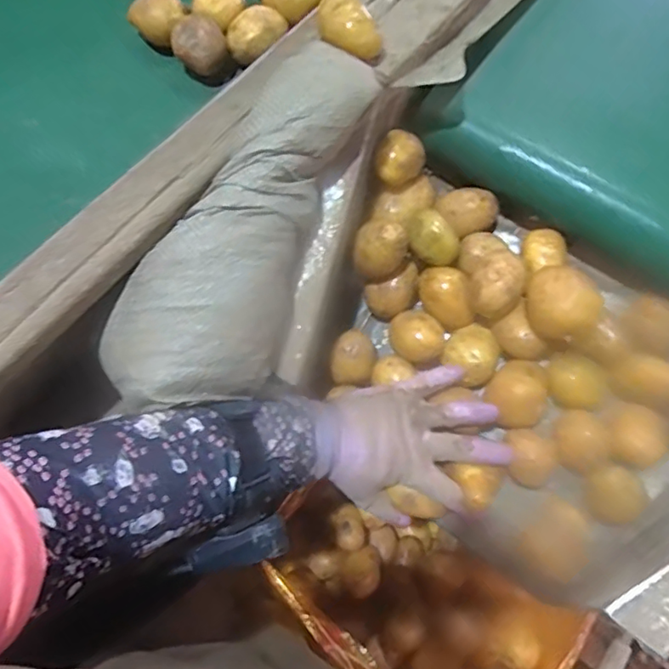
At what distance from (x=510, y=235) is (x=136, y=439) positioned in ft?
1.249

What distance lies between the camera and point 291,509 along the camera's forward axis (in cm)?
57.2

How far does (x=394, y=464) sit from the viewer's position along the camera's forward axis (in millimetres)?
446

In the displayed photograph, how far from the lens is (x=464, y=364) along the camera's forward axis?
47.7 centimetres

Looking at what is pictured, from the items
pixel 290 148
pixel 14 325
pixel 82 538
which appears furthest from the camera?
pixel 290 148

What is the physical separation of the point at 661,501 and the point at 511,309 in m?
0.203

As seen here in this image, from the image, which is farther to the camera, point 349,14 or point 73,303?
point 349,14

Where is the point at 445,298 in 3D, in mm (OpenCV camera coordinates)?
(98, -31, 481)

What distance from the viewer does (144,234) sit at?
1.250 ft

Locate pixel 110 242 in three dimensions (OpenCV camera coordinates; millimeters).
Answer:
(-149, -61, 371)

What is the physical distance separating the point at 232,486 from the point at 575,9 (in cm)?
53.3

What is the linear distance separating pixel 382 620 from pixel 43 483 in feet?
1.375

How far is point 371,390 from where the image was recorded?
1.541ft

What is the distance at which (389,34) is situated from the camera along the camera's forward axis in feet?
1.474

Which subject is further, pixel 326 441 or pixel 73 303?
pixel 326 441

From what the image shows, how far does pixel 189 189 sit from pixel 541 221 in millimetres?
300

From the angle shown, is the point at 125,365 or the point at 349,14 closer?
the point at 125,365

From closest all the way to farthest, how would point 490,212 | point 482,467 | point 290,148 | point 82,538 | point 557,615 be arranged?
point 82,538, point 290,148, point 482,467, point 490,212, point 557,615

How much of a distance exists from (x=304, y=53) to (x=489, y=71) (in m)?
0.181

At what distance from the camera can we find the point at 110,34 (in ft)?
2.103

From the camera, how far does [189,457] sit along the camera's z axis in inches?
13.41

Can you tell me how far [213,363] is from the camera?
0.370 meters

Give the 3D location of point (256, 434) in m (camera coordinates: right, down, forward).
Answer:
(-0.054, 0.069, 0.385)
